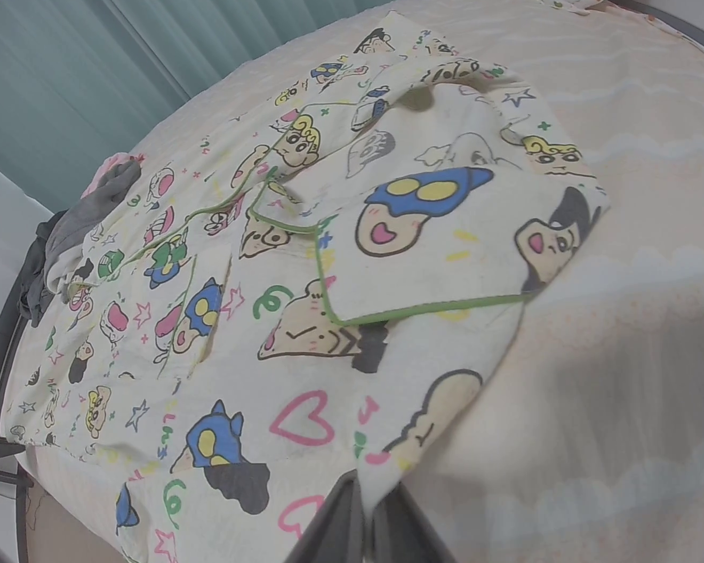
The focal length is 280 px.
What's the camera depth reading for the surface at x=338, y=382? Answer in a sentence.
From where the picture was taken, the surface at x=338, y=382 is about 8.5 cm away.
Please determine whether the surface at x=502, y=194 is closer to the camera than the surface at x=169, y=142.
yes
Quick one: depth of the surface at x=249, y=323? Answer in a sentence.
The surface at x=249, y=323 appears at a camera distance of 12.8 cm.
